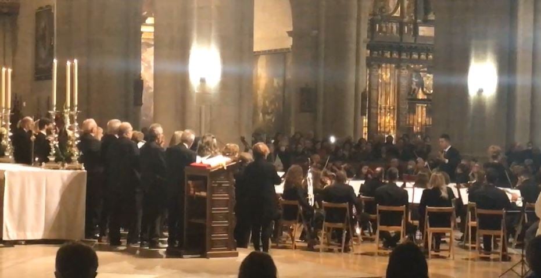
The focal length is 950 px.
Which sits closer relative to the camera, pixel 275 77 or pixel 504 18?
pixel 504 18

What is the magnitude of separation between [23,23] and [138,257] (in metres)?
14.6

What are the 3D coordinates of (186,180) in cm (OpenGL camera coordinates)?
(-108, -53, -1216)

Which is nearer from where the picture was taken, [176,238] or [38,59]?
[176,238]

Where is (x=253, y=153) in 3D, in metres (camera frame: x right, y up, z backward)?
(-0.22, -0.19, -12.46)

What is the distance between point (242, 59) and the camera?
20.9m

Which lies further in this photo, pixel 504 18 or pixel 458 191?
pixel 504 18

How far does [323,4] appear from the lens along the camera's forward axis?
27.7 m

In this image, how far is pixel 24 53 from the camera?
25172mm

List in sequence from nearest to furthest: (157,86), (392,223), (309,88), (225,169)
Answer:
1. (225,169)
2. (392,223)
3. (157,86)
4. (309,88)

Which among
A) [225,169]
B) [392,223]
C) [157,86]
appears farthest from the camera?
[157,86]

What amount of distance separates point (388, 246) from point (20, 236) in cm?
597

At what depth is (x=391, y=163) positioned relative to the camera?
1772 cm

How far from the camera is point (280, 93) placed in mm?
30438

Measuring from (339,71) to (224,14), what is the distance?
24.9 ft

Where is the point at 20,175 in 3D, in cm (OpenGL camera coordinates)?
(-321, -47, -1214)

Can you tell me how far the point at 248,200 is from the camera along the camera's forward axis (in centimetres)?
1261

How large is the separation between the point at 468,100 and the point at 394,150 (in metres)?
2.21

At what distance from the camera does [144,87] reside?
1175 inches

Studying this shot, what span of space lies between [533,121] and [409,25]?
36.7 feet

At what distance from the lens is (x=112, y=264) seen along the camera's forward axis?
36.8ft

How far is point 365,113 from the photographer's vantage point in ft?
94.8

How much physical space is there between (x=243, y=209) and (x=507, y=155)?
10.3m
